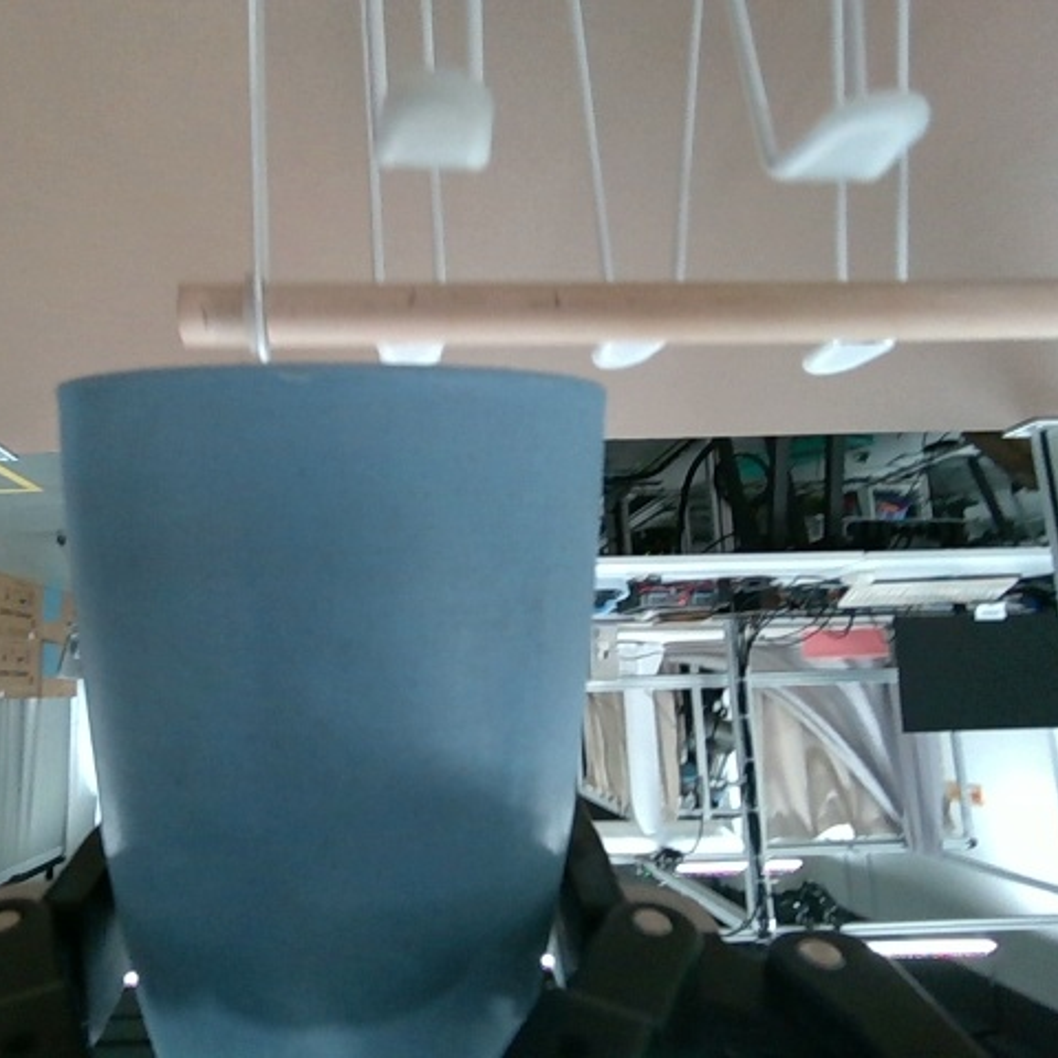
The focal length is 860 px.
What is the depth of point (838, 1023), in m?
0.091
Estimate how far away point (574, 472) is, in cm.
10.6
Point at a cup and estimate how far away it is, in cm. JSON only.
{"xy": [333, 706], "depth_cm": 9.8}
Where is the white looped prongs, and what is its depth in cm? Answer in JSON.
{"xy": [433, 115], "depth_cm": 20.9}
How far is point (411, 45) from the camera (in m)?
0.340
